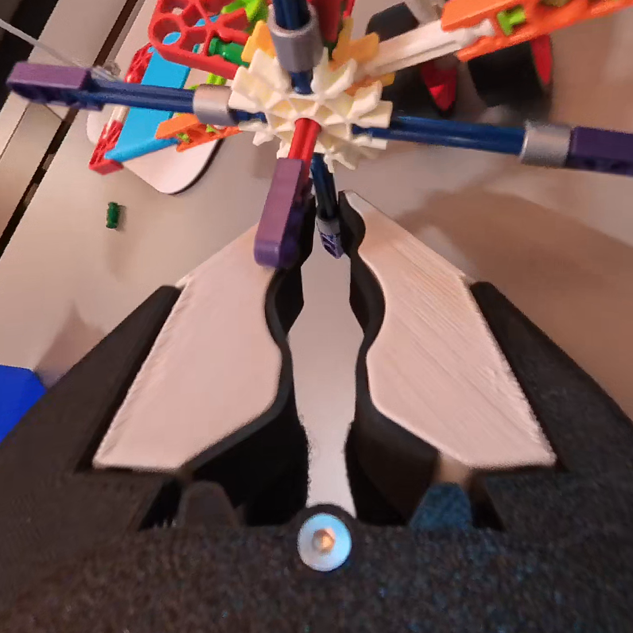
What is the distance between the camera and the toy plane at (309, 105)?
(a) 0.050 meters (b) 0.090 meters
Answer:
b
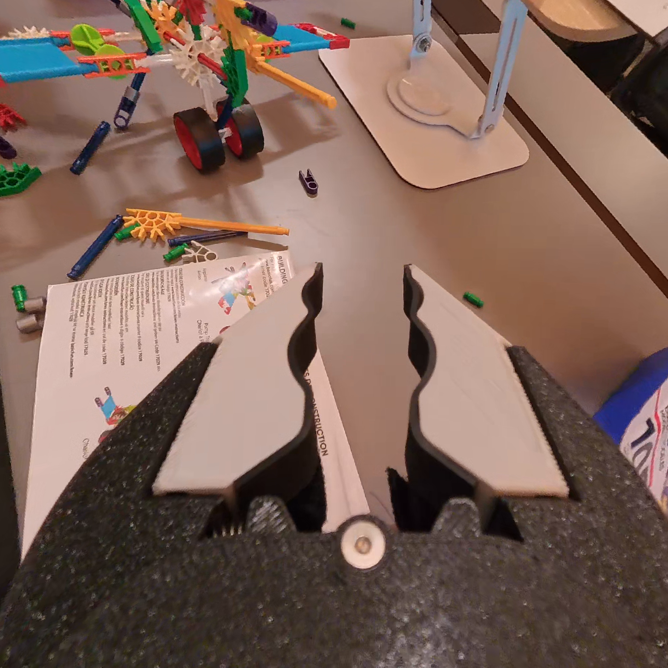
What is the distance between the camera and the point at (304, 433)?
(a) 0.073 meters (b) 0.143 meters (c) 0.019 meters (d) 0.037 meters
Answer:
a
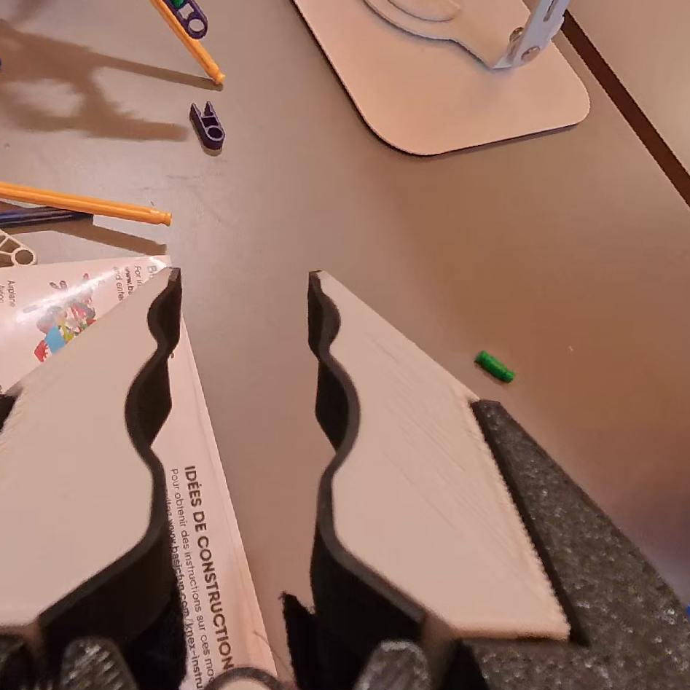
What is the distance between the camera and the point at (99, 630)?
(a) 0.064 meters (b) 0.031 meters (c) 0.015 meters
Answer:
a
